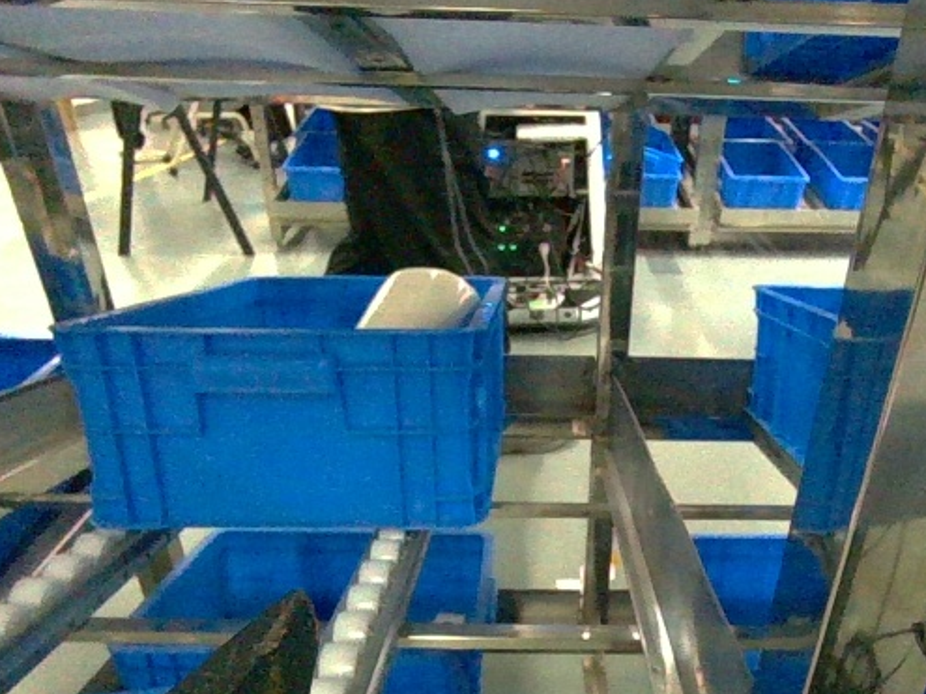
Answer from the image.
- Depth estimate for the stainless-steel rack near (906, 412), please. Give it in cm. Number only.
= 17.7
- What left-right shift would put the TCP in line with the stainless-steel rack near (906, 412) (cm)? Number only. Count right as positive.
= 7.1
